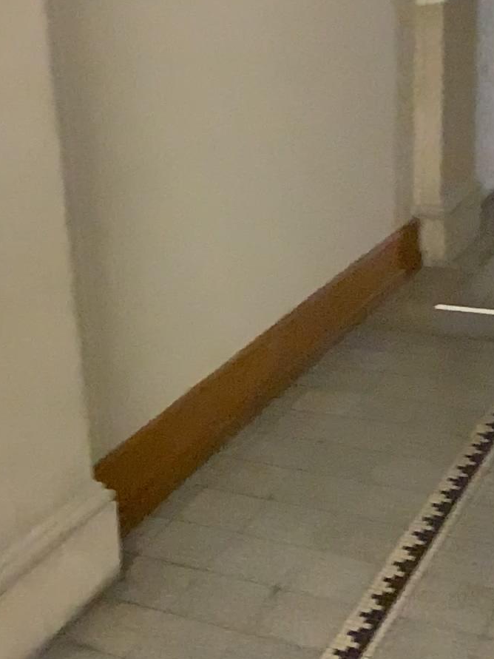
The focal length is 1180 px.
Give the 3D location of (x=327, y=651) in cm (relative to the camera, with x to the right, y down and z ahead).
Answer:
(18, 71, 265)

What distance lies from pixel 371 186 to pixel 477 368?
1.00m

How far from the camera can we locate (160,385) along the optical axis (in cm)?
341

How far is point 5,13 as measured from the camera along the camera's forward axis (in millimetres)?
2355

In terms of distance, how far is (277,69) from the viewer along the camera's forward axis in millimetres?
3893

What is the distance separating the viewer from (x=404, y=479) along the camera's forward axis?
3.42 meters

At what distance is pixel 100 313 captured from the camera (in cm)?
309

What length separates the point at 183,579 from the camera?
2.98m

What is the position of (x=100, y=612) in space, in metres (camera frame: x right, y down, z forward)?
(-0.35, 0.68, 2.83)

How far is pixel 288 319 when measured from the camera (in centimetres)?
416

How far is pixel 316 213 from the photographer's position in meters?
4.32

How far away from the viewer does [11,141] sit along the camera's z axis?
2431 mm

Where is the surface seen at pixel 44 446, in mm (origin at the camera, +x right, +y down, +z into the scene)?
(-465, 268, 2682)
